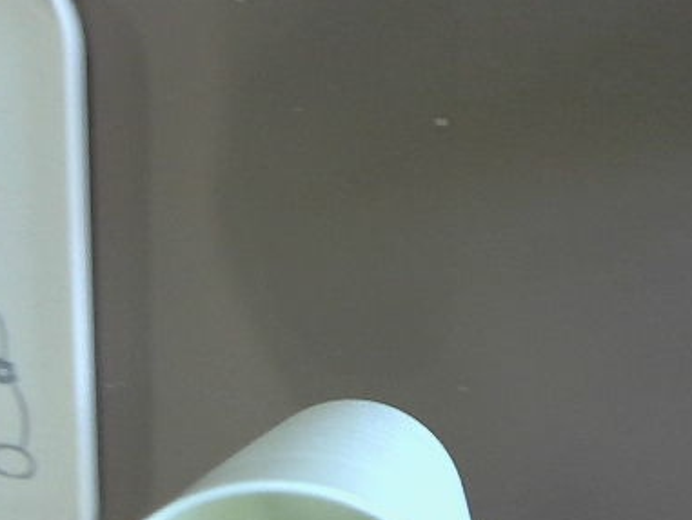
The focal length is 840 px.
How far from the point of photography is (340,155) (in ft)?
0.84

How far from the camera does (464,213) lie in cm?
24.9

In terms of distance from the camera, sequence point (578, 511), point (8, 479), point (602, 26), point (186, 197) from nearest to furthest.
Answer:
point (602, 26), point (578, 511), point (186, 197), point (8, 479)

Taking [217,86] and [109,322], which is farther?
[109,322]

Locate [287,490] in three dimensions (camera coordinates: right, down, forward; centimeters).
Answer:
(-1.1, 4.6, 17.4)

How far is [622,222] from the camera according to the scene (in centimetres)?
23.5

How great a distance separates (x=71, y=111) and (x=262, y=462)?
14.8 centimetres

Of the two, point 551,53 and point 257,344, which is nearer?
point 551,53

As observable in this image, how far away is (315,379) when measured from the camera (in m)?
0.27

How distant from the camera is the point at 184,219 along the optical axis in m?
0.28

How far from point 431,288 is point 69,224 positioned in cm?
12.4

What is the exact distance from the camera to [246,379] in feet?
0.93

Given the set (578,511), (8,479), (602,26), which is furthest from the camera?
(8,479)

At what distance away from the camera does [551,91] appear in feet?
0.77

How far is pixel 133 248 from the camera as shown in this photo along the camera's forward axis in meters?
0.29

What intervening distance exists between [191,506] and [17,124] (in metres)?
0.17

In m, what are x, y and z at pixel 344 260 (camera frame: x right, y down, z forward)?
(0.000, 0.000, 0.264)

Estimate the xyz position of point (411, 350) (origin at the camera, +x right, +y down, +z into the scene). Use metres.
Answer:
(0.020, 0.028, 0.262)

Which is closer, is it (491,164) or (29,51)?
(491,164)

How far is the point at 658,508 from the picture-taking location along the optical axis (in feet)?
0.81

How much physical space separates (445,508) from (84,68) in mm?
180

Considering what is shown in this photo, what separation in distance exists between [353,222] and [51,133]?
107mm

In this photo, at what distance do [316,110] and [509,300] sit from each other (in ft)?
0.27
